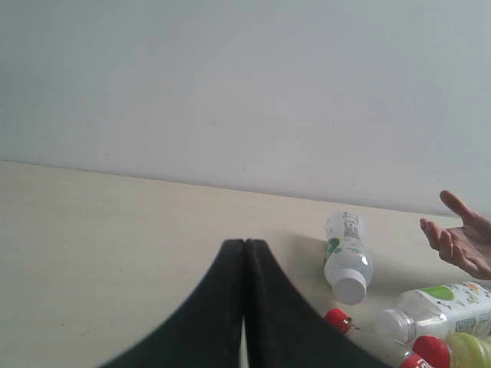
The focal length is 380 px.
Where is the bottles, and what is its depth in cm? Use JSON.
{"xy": [347, 257], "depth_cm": 46.9}
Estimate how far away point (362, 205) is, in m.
0.820
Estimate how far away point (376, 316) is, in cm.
42.8
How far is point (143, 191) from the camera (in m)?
0.650
